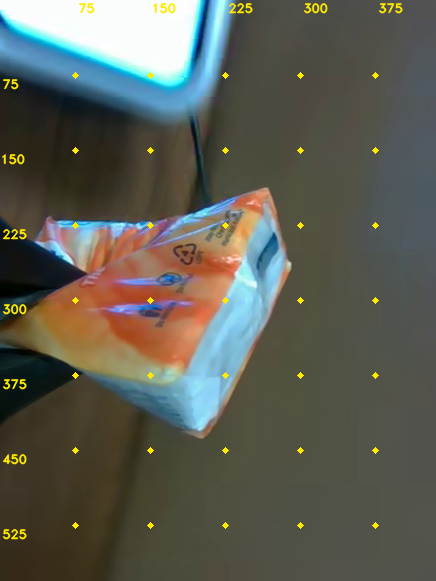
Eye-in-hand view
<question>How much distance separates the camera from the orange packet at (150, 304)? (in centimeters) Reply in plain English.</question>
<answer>Somewhere near 6.4 centimeters.</answer>
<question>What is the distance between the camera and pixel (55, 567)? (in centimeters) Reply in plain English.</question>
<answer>Around 29.4 centimeters.</answer>
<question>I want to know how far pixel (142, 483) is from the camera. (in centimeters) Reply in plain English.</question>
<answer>About 31.4 centimeters from the camera.</answer>
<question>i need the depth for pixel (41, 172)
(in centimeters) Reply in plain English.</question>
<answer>Maybe 22.8 centimeters.</answer>
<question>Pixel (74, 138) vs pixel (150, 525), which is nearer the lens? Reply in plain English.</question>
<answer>Pixel (74, 138), by the look of it.</answer>
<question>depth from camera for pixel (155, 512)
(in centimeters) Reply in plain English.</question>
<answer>29.3 centimeters or so.</answer>
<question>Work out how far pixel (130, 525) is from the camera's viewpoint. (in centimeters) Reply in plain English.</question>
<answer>Somewhere near 31.8 centimeters.</answer>
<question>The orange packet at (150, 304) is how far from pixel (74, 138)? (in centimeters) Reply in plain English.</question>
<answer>Just about 20.6 centimeters.</answer>
